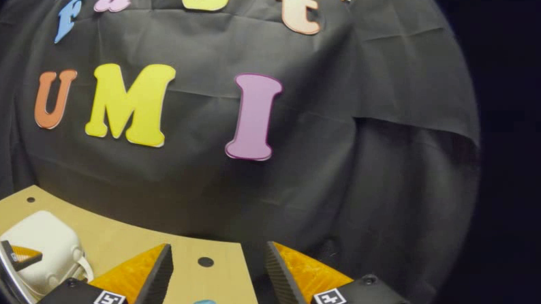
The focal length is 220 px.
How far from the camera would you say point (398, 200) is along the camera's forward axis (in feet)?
2.40

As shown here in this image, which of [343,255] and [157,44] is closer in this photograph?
[157,44]

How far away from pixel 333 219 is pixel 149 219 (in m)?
0.77

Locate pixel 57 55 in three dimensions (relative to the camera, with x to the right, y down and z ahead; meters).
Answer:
(-0.846, -0.516, 0.529)

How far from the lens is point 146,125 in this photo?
2.160 ft

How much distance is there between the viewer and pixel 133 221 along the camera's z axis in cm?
70.0

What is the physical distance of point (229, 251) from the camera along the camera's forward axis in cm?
73.8

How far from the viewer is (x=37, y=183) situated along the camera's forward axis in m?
0.58

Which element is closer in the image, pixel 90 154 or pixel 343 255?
pixel 90 154

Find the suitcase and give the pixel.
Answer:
[45,247]

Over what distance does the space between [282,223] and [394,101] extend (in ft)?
2.27

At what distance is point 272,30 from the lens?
0.73 metres

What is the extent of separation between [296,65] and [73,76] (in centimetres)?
86.8

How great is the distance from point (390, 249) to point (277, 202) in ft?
1.71

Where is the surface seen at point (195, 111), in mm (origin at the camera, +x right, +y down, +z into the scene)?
(-236, -155, 689)

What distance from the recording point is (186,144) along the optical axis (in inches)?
27.24

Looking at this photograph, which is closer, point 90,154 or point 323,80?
point 90,154

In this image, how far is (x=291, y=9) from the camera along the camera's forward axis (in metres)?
0.76
